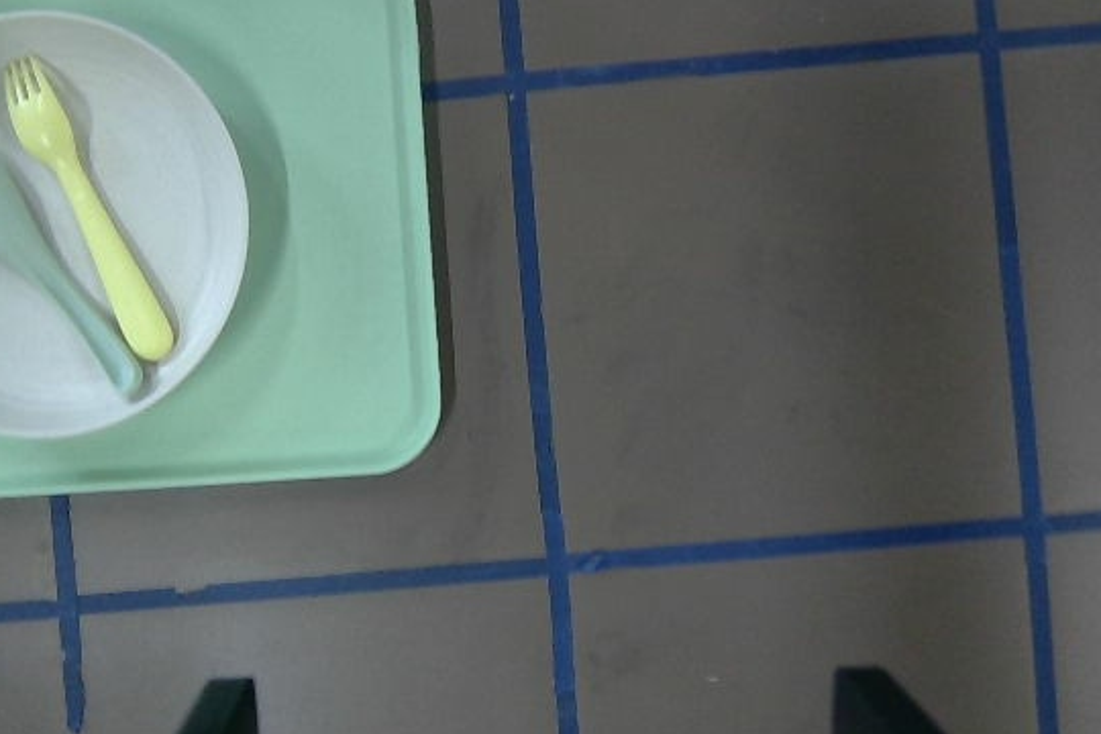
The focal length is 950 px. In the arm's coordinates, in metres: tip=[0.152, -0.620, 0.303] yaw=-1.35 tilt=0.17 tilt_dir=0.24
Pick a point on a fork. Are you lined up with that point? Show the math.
Fork: pixel (41, 121)
Where the gripper would land: (503, 513)
Error right in the picture ≈ -0.218 m
Error up in the picture ≈ 0.196 m
Picture right, in the arm's axes = (cos(yaw), sin(yaw)) = (cos(-1.35), sin(-1.35)) = (0.219, -0.976)
Picture up, in the arm's axes = (-sin(yaw), cos(yaw)) = (0.976, 0.219)
Move = error right × picture right + error up × picture up = -0.218 × (0.219, -0.976) + 0.196 × (0.976, 0.219) = (0.144, 0.256) m
Target = tip + move = (0.152, -0.620) + (0.144, 0.256) = (0.296, -0.364) m
Distance to move = √(0.144² + 0.256²) = 0.294 m
Lined up (within 0.02 m)? 0.294 ≥ 0.02, so no
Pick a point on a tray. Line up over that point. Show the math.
Tray: pixel (290, 19)
Where the gripper would land: (503, 513)
Error right in the picture ≈ -0.099 m
Error up in the picture ≈ 0.247 m
Picture right, in the arm's axes = (cos(yaw), sin(yaw)) = (cos(-1.35), sin(-1.35)) = (0.219, -0.976)
Picture up, in the arm's axes = (-sin(yaw), cos(yaw)) = (0.976, 0.219)
Move = error right × picture right + error up × picture up = -0.099 × (0.219, -0.976) + 0.247 × (0.976, 0.219) = (0.219, 0.151) m
Target = tip + move = (0.152, -0.620) + (0.219, 0.151) = (0.371, -0.469) m
Distance to move = √(0.219² + 0.151²) = 0.266 m
Lined up before moving (within 0.02 m)? 0.266 ≥ 0.02, so no
